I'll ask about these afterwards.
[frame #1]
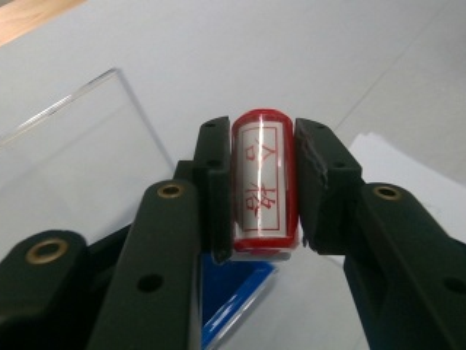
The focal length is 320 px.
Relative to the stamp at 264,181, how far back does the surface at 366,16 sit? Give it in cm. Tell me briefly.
About 22.7 centimeters further away.
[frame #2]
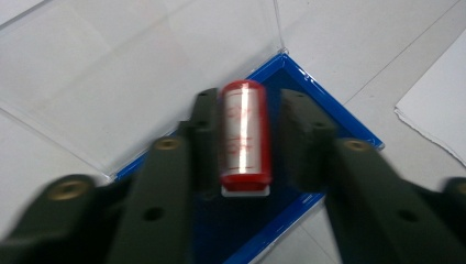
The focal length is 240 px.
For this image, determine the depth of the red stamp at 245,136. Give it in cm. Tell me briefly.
Its depth is about 10.0 centimeters.
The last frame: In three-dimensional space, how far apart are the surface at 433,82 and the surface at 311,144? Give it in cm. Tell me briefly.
Somewhere around 13.9 centimeters.
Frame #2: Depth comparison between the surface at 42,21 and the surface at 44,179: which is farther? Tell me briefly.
The farther one is the surface at 42,21.
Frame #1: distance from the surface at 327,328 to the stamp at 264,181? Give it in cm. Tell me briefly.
The distance is about 12.6 centimeters.
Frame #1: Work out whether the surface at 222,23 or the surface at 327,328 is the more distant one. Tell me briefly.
The surface at 222,23.
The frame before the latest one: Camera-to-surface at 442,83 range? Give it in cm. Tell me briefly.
Maybe 27.9 centimeters.
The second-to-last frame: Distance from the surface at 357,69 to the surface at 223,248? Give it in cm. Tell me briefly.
My estimate is 25.8 centimeters.
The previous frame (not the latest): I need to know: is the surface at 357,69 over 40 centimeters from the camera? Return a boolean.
False
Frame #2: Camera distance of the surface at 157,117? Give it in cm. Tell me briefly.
About 16.7 centimeters.
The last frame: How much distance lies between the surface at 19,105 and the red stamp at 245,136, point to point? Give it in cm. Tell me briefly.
I get 18.6 centimeters.
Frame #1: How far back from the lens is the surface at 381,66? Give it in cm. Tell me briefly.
It's 29.0 centimeters away.
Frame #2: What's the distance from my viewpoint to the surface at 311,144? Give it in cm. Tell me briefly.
Depth: 8.0 centimeters.
